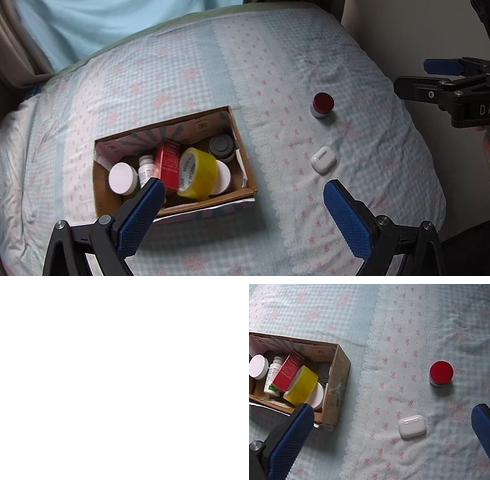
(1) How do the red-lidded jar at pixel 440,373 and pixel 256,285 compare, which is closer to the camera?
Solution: the red-lidded jar at pixel 440,373
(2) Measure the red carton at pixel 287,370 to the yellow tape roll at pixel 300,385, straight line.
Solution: approx. 76 millimetres
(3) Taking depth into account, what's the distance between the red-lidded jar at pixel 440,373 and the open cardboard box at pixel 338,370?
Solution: approx. 204 millimetres
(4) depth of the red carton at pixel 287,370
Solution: approx. 408 millimetres
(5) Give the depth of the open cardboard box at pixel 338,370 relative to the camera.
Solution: approx. 370 millimetres
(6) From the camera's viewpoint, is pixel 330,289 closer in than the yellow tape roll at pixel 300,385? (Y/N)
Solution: N
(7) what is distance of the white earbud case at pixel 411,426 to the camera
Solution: approx. 360 millimetres
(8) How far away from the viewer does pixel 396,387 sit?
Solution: approx. 400 millimetres
